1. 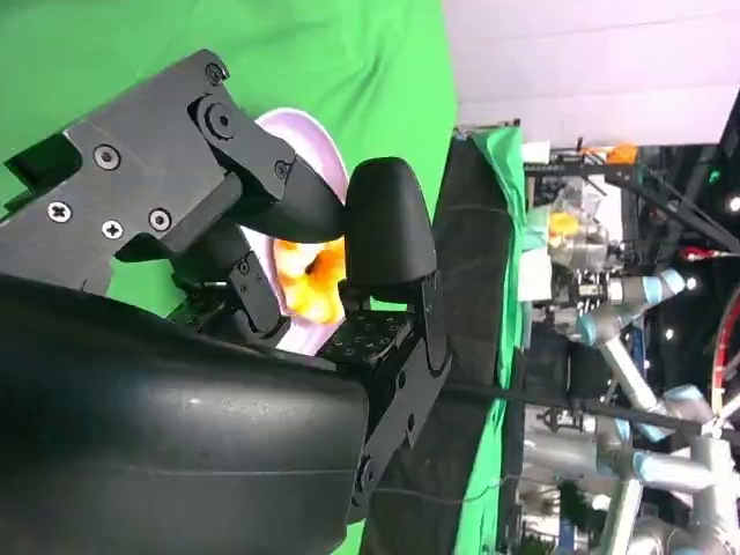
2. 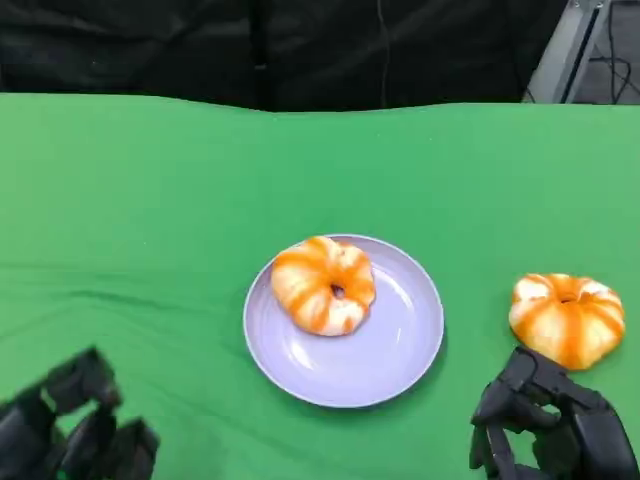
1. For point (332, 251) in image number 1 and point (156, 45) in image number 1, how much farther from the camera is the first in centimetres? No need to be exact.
It's 15 centimeters deeper.
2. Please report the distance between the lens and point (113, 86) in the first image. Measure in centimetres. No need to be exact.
Around 21 centimeters.
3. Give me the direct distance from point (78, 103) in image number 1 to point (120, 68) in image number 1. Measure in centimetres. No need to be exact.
Approximately 3 centimeters.
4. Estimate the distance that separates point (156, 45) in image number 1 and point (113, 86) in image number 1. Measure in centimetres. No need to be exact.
Somewhere around 4 centimeters.
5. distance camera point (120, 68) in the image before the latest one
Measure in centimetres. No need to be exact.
It's about 21 centimeters away.
